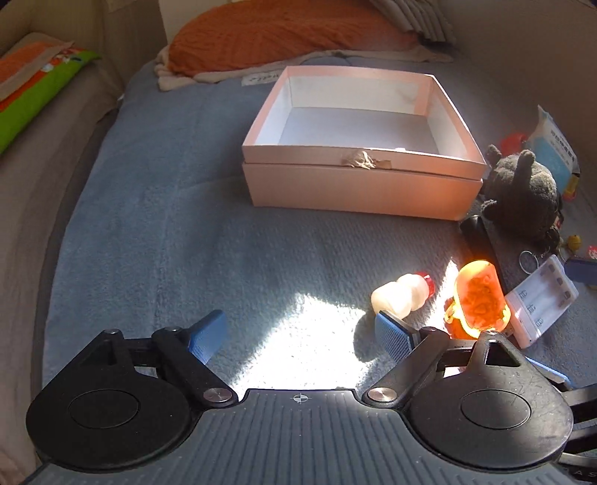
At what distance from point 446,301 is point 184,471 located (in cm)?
20.8

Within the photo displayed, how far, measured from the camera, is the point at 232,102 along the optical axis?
395mm

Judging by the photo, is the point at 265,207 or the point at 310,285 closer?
the point at 310,285

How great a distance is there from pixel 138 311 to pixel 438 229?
0.27 meters

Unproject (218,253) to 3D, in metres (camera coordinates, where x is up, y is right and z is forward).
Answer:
(-0.005, -0.068, 0.225)

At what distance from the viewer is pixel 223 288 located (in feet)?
0.68

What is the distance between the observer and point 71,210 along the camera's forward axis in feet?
2.01

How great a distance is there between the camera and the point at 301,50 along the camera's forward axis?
492 millimetres

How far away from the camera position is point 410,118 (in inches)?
13.24

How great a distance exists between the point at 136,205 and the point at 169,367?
0.25m

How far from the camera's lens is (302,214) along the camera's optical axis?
0.812 ft

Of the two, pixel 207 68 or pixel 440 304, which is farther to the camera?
pixel 207 68

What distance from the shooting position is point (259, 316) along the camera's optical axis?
0.19m

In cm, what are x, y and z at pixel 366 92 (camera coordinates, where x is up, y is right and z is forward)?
(20.8, 8.8, 32.8)

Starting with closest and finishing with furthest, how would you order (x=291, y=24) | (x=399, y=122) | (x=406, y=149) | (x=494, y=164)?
(x=494, y=164), (x=406, y=149), (x=399, y=122), (x=291, y=24)

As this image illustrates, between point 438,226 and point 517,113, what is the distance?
39.1 centimetres

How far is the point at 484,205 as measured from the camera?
0.21m

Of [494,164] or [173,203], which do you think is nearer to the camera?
[494,164]

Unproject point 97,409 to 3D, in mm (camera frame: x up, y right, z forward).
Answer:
(-39, -48, 45)

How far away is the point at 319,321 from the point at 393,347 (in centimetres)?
7.8

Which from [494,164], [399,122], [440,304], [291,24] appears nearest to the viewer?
[440,304]

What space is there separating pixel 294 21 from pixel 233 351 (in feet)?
2.18

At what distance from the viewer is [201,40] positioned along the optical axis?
47.7 cm
